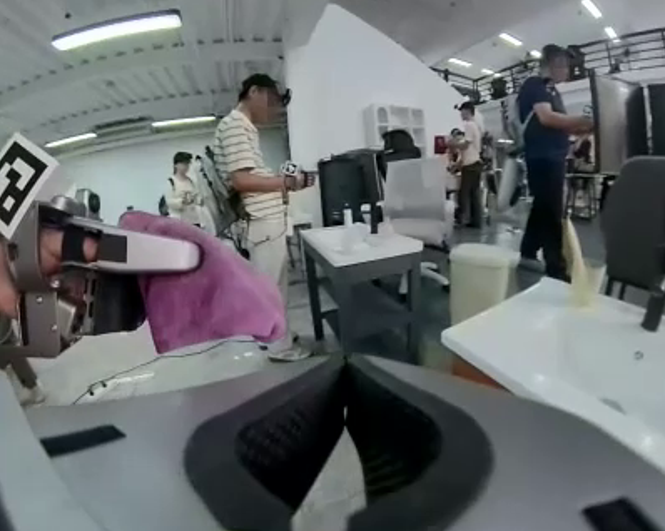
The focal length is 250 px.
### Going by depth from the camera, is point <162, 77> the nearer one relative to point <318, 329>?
no

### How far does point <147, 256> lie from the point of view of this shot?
0.16m

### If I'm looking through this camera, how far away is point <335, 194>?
2.47m

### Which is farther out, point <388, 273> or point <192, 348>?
point <192, 348>

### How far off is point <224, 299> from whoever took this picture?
0.19m

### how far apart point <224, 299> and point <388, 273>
0.92m

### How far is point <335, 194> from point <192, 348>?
1.87m

